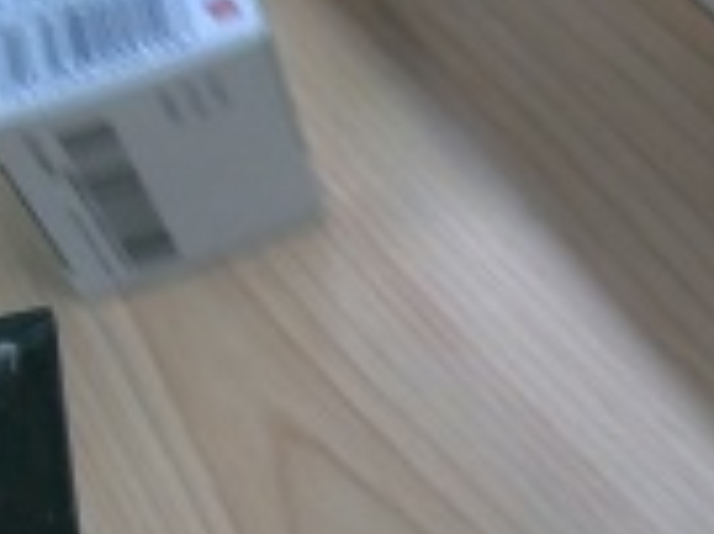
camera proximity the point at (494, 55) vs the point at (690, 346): point at (690, 346)
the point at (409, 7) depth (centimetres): 23.1
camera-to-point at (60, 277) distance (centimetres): 21.0
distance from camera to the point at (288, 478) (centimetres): 18.0
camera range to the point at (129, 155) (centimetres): 18.2
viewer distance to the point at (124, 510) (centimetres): 18.2
